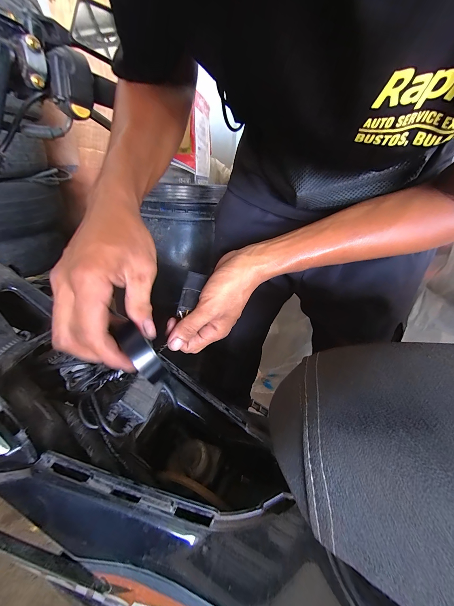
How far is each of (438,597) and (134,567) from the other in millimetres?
203

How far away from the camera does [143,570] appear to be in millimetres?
185

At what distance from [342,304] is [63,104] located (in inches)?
19.13

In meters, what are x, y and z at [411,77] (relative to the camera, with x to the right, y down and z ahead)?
(0.120, -0.147, 0.154)

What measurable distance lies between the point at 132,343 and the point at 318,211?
1.065ft

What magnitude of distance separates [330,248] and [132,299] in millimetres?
221

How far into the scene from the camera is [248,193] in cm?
41.1

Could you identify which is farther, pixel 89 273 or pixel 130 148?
pixel 130 148

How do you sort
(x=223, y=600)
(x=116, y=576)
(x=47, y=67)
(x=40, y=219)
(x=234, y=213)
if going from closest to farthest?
(x=223, y=600) → (x=116, y=576) → (x=47, y=67) → (x=234, y=213) → (x=40, y=219)

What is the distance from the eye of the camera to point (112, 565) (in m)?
0.189

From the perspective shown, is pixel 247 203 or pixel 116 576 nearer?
pixel 116 576

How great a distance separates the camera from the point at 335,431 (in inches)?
4.81

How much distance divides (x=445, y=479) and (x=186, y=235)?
25.74 inches

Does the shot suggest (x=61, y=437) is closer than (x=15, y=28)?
Yes

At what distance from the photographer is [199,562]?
6.99 inches

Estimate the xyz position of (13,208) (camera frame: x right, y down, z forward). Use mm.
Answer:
(-728, -321, 807)

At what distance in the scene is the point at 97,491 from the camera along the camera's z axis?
192mm

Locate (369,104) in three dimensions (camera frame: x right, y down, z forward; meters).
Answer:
(0.102, -0.142, 0.170)

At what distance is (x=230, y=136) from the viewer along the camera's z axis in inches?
39.95

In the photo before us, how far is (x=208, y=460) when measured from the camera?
0.269 meters

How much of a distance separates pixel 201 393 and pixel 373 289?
30.1 cm

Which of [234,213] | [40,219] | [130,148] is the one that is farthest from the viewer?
[40,219]

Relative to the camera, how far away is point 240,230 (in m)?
0.409
